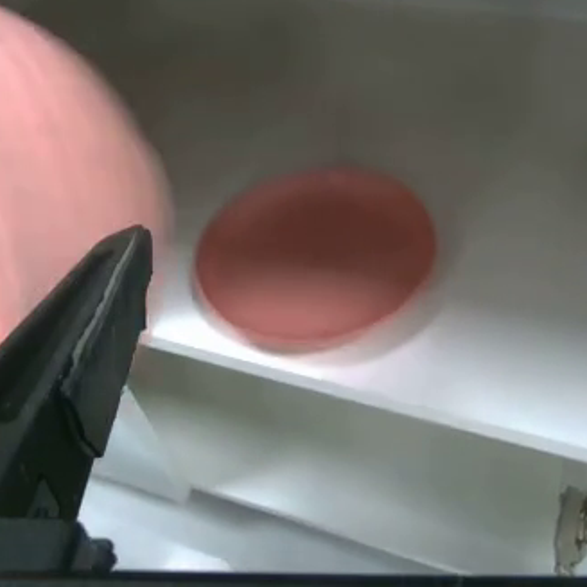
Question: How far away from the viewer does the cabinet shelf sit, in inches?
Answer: 14.9 in

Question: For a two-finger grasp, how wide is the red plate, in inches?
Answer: 6.9 in

